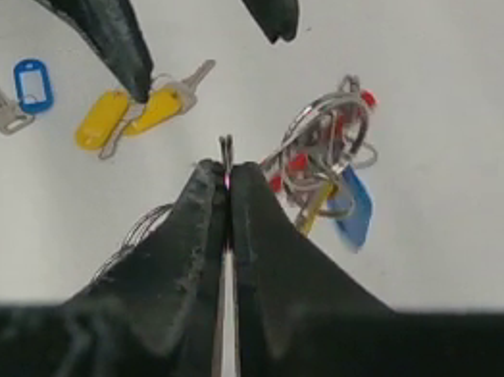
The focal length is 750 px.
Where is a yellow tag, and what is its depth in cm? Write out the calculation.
Pixel: (164, 104)
Edges: (128, 125), (177, 96)
Size in pixels = √((177 − 128)² + (125 − 96)²) = 57 px
True size ≈ 3.8 cm
Depth = focal length × true size / size in pixels = 750 × 3.8 / 57 = 50.0 cm
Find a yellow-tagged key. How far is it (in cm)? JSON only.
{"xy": [108, 112], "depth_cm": 48.8}
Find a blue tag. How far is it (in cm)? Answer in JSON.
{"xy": [35, 95], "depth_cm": 50.0}
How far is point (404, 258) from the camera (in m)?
0.440
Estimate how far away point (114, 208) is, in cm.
45.3
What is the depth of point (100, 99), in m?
0.496
